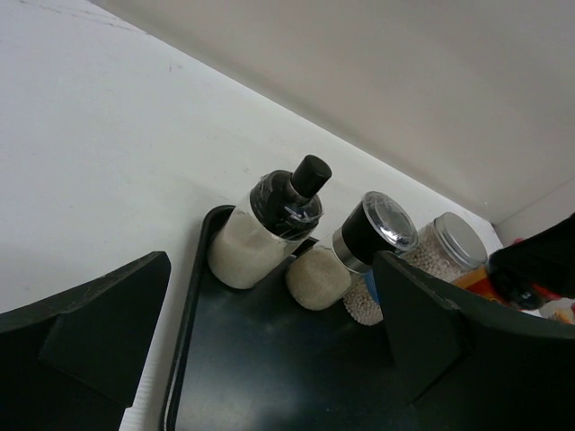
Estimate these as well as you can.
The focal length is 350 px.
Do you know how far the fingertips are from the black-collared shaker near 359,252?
0.171 m.
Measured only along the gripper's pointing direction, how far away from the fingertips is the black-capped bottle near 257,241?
0.086 m.
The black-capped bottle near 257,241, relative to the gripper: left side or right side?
Left.
